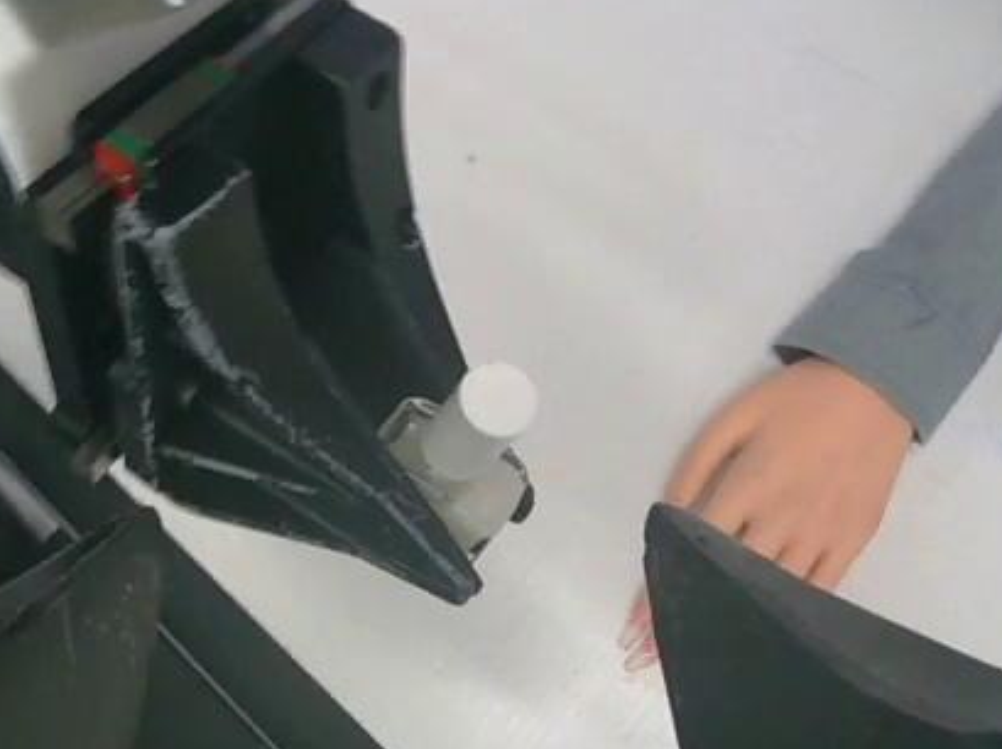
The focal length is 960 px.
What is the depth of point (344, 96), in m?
0.170
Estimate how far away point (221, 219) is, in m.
0.153
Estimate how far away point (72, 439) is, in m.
0.215
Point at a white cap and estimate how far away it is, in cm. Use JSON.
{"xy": [493, 405], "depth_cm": 18.0}
